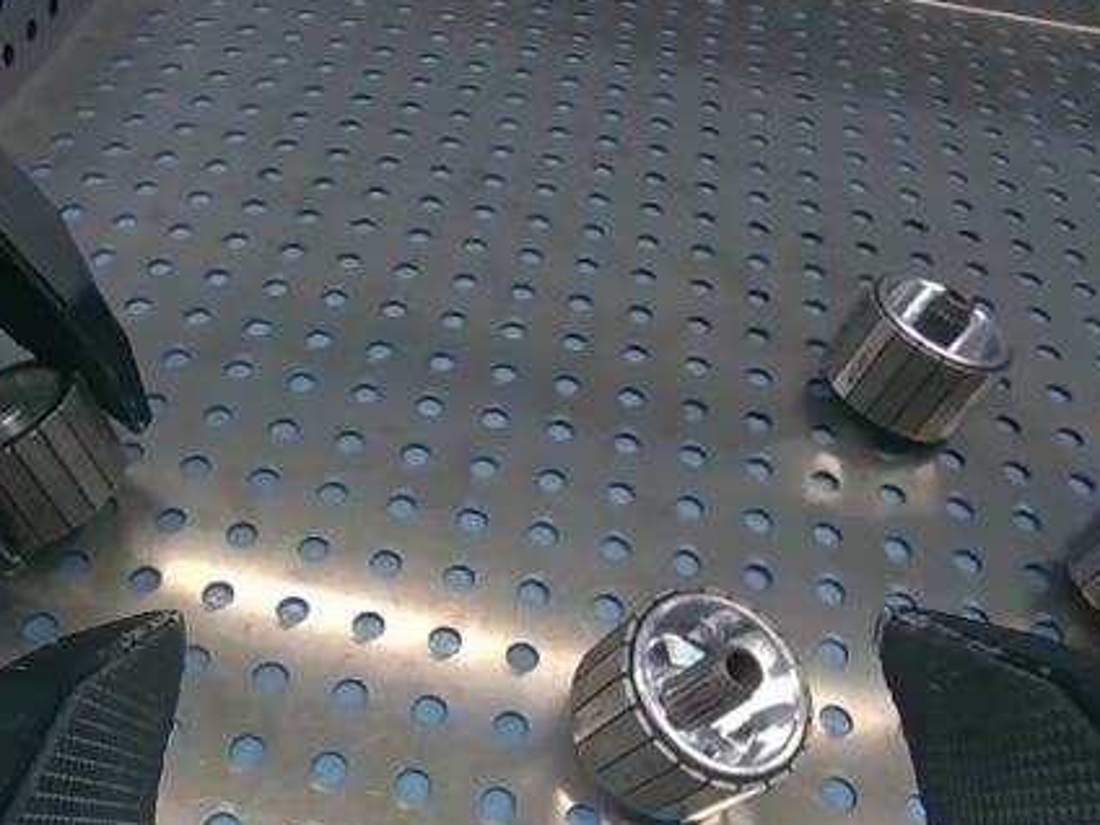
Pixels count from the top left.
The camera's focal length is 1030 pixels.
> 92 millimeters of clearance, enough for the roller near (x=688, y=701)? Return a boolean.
True
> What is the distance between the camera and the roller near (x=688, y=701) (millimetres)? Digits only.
172
